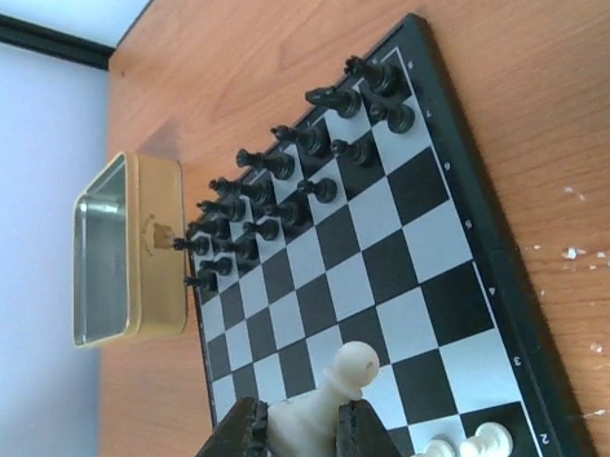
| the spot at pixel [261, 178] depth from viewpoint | 37 centimeters |
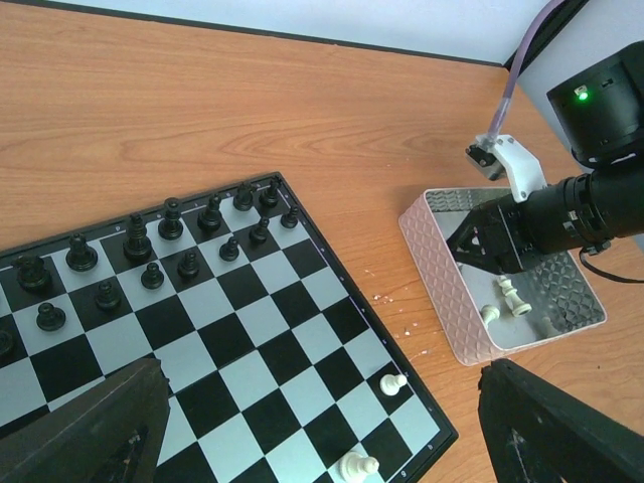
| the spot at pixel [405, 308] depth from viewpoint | 38 centimeters |
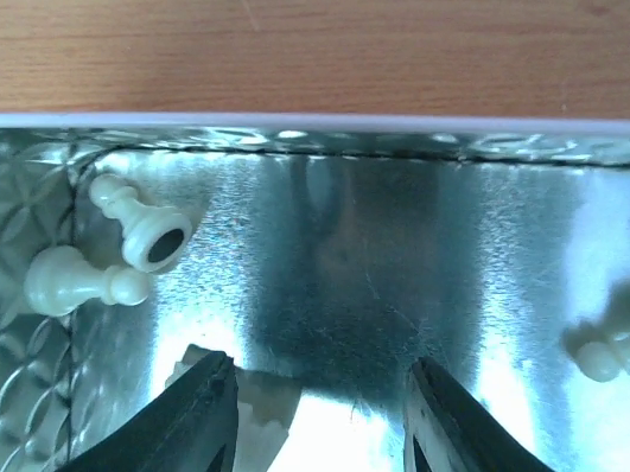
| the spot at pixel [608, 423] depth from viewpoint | 10 centimeters |
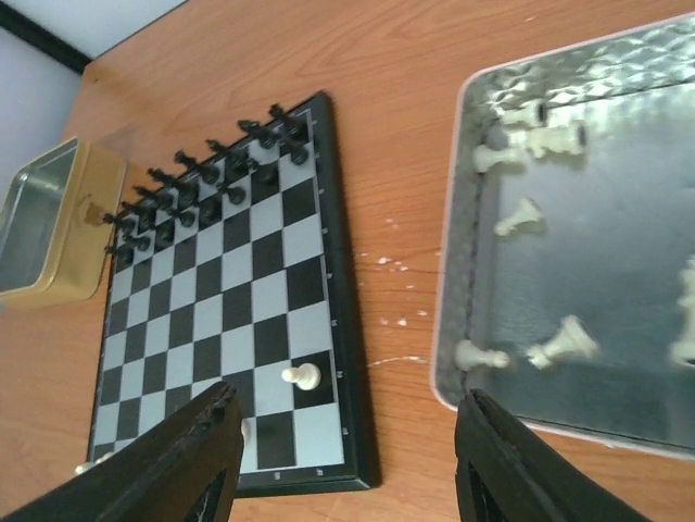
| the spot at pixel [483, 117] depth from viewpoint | 25 centimeters |
